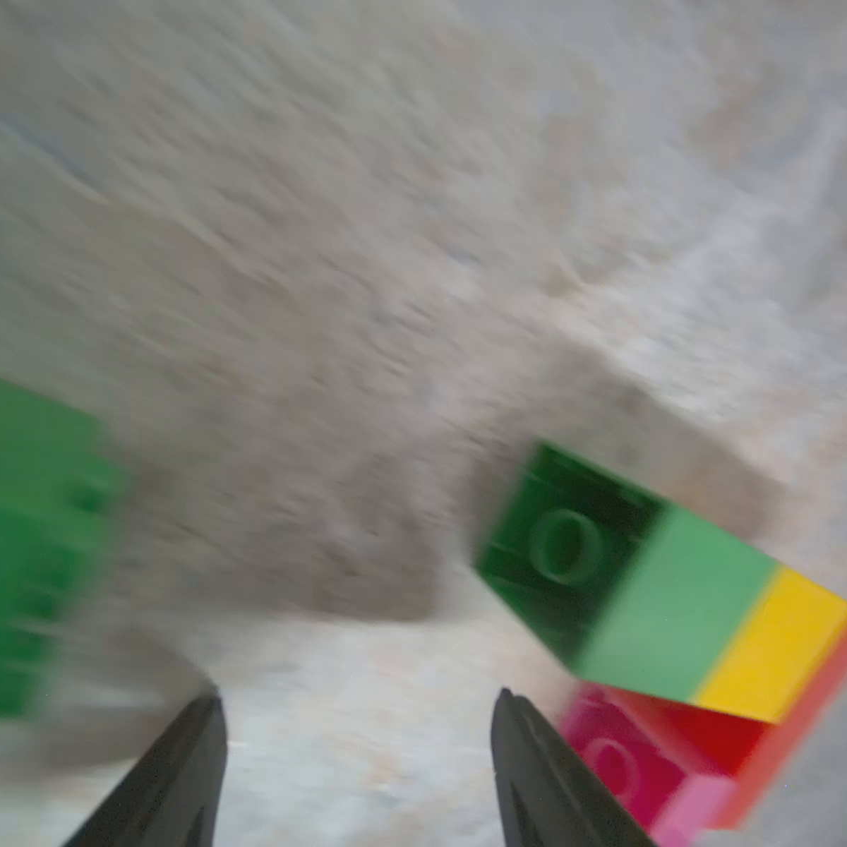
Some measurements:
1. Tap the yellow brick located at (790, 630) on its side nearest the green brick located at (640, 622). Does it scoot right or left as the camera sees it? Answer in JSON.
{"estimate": "right"}
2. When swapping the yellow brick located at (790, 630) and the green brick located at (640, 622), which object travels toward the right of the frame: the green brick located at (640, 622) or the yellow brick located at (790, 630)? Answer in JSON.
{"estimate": "the green brick"}
